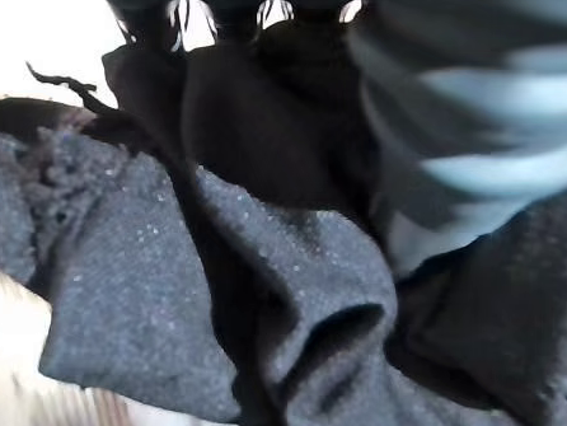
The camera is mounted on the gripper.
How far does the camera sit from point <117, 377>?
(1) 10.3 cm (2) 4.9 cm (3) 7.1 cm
3

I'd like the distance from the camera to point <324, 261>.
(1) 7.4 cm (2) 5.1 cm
1

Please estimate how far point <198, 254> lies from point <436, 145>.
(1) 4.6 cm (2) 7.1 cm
1

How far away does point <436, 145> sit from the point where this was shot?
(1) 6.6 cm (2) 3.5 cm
1

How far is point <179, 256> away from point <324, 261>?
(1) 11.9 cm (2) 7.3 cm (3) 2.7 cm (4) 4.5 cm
3

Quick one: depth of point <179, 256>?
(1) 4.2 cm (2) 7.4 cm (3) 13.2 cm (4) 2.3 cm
2

